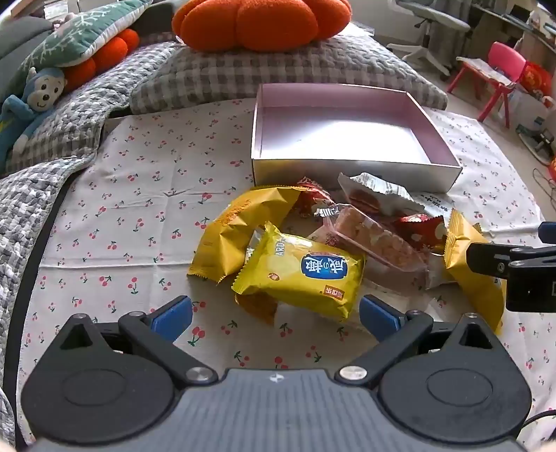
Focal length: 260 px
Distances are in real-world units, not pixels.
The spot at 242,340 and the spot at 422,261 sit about 169 mm from each other.
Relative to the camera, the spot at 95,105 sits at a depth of 376 mm.
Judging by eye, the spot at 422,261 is 198 mm from the camera.
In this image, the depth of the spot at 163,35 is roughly 621 mm.
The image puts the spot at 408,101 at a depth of 366 mm.
